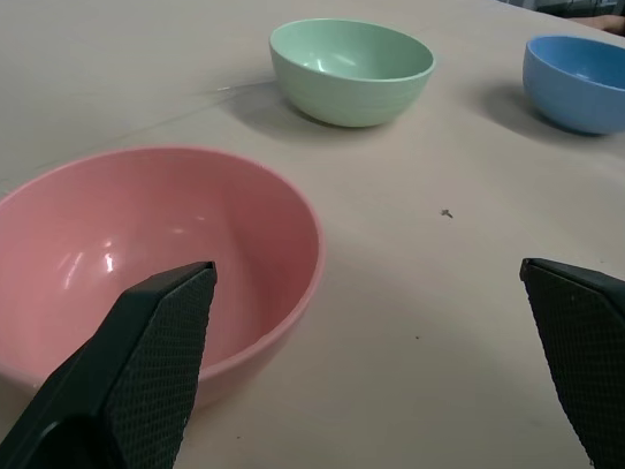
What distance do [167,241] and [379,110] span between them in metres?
0.19

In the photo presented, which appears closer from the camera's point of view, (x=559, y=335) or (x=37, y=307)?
(x=559, y=335)

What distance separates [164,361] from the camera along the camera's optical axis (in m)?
0.07

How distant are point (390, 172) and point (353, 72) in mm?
136

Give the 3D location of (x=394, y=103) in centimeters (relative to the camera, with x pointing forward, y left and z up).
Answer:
(33.2, -6.0, 9.7)

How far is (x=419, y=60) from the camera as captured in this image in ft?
1.21

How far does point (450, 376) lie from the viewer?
19.4 centimetres

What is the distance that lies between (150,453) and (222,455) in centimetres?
10.7

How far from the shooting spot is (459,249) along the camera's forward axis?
10.26 inches

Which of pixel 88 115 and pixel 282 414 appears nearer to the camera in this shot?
pixel 282 414

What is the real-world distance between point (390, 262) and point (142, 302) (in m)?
0.19

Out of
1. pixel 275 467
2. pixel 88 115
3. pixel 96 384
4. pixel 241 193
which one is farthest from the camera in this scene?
pixel 88 115

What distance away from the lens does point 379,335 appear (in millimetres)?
208

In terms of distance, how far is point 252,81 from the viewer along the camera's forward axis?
15.76 inches

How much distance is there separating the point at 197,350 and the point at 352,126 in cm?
28.0

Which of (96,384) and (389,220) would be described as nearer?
(96,384)

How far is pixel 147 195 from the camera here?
223 mm

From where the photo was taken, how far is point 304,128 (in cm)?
34.7

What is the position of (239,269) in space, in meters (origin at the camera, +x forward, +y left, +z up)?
(0.219, 0.035, -0.017)

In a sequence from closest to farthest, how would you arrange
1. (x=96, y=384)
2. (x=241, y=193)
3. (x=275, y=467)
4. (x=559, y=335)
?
1. (x=96, y=384)
2. (x=559, y=335)
3. (x=275, y=467)
4. (x=241, y=193)

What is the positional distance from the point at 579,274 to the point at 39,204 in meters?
0.20

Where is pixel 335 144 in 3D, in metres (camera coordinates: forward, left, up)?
(0.333, -0.017, 0.066)

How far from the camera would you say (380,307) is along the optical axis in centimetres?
22.1
